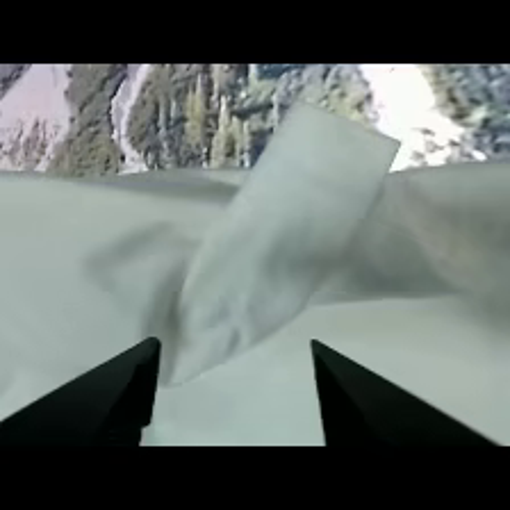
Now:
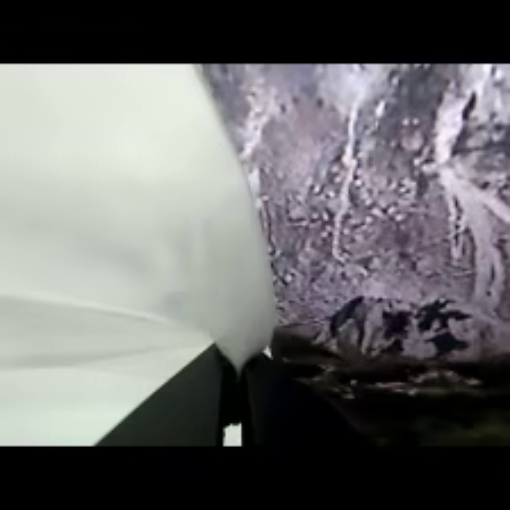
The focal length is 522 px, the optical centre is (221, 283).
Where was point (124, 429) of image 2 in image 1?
on the gripper
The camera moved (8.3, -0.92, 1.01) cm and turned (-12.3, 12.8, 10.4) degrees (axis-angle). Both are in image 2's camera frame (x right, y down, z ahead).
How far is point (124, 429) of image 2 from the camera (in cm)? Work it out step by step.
In image 1: it moves with the camera, so can't triangulate
Depth by eye: about 13.6 cm
